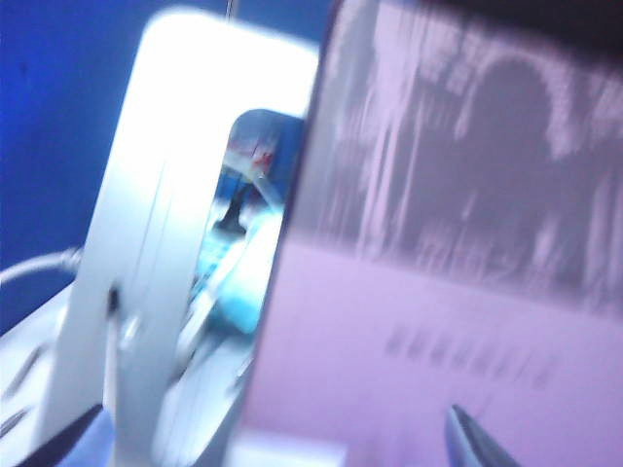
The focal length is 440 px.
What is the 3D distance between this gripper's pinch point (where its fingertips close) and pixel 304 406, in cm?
5.8

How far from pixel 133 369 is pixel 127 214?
0.06m

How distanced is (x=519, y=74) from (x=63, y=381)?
0.696 ft

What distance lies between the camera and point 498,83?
16.6 centimetres

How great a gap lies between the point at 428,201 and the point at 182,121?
10.5 cm

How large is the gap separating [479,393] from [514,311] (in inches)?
1.27

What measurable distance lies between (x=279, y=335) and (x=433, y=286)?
58mm

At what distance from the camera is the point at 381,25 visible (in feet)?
0.52

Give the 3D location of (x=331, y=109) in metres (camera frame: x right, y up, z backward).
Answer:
(0.004, 0.044, -0.157)

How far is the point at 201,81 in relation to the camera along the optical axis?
18.3 cm

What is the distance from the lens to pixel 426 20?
0.16m

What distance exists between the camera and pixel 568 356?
164 millimetres

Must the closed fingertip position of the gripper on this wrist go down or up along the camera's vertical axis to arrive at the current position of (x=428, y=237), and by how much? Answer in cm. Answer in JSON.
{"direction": "up", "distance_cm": 3.7}

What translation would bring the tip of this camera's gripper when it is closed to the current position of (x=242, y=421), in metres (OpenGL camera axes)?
(-0.016, -0.024, -0.052)

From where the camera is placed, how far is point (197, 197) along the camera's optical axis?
18.4 centimetres

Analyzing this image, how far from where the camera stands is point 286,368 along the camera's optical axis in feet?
0.49

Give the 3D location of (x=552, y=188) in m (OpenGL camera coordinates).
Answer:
(0.088, 0.018, -0.168)

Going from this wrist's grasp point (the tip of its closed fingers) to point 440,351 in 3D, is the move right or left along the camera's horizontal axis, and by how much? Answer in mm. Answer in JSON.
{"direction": "right", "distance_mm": 52}

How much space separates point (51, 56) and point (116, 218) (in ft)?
0.54

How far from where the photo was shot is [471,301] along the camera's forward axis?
0.16 metres

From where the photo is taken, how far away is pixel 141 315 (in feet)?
0.59

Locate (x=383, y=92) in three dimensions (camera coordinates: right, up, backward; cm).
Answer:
(2.3, 5.1, -16.0)
